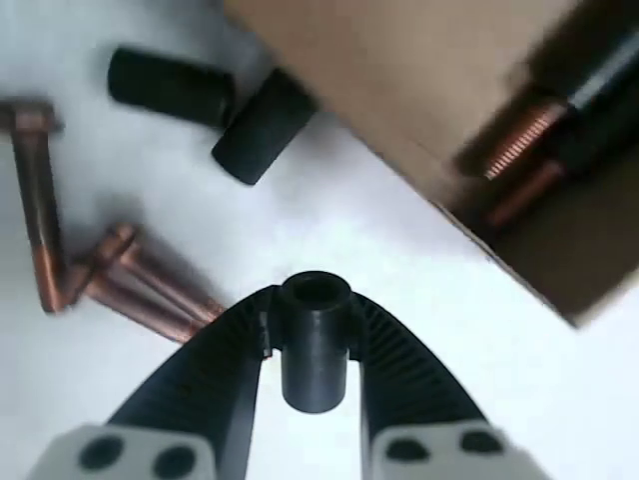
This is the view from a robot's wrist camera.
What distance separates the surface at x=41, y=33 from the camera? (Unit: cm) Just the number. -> 14.7
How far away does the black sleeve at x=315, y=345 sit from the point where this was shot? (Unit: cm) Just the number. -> 12.0
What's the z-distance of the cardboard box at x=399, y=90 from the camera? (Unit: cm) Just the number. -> 15.5
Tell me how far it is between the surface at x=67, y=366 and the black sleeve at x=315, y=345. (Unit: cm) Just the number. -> 13.5
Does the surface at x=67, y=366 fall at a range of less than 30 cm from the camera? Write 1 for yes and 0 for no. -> 1
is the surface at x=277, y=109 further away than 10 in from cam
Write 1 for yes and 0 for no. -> 0
